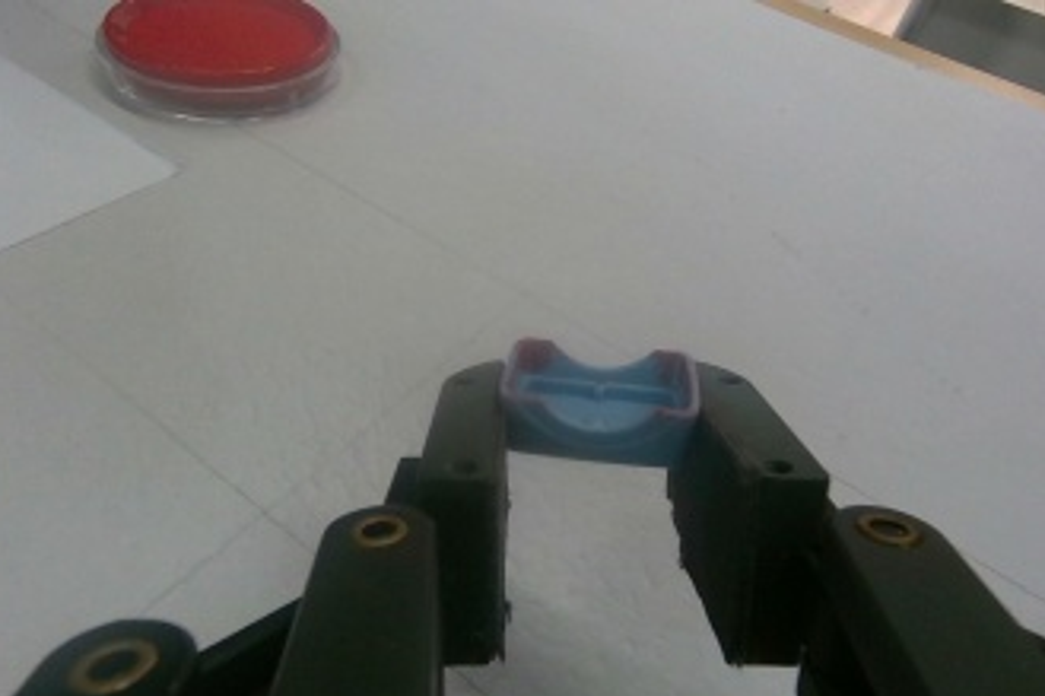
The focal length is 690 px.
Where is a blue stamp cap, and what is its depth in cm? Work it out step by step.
Position in the image: (595, 408)
Opposite edges: (502, 394), (698, 412)
Span in pixels = sqrt((698 - 502)**2 + (412 - 394)**2) = 197 px
True span ~ 2.3 cm
Distance = focal length * true span / span in pixels = 690 * 2.3 / 197 = 8.1 cm
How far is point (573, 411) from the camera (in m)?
0.079
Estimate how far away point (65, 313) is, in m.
0.165
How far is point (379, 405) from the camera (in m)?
0.161
